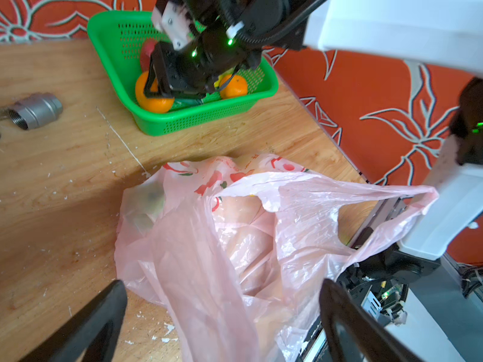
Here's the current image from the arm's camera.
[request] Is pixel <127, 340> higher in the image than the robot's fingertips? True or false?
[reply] false
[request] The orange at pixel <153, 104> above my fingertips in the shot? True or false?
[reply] true
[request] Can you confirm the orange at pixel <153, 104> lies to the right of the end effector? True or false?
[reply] false
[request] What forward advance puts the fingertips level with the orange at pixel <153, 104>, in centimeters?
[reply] about 32.9 cm
